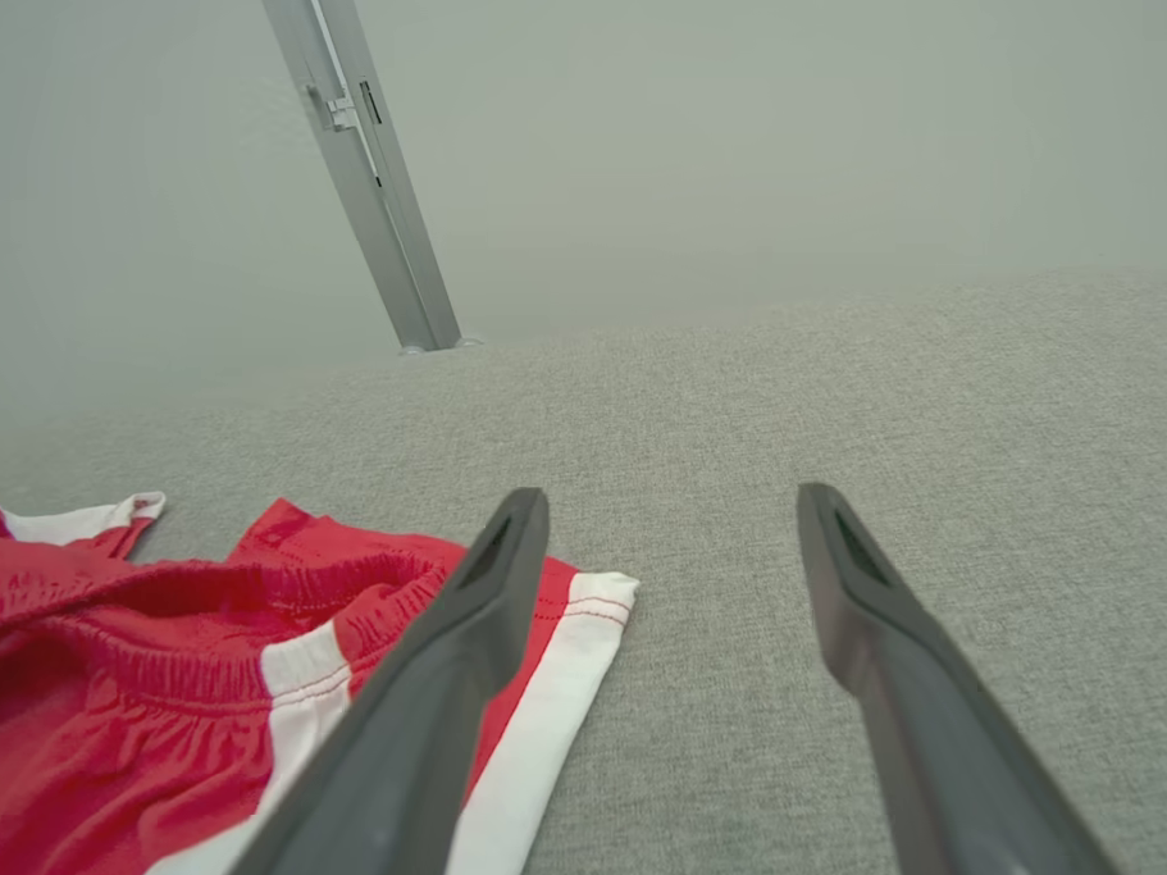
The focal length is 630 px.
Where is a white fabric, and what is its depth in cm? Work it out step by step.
Pixel: (504, 810)
Edges: (504, 733), (564, 758)
Apparent span = √((564 − 504)² + (758 − 733)²) = 65 px
True span ≈ 1.8 cm
Distance from the camera = focal length × true span ÷ apparent span = 630 × 1.8 ÷ 65 = 17.4 cm
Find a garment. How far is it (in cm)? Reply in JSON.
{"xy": [89, 703], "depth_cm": 18.4}
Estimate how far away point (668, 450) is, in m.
0.276
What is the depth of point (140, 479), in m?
0.314
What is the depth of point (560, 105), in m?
0.590
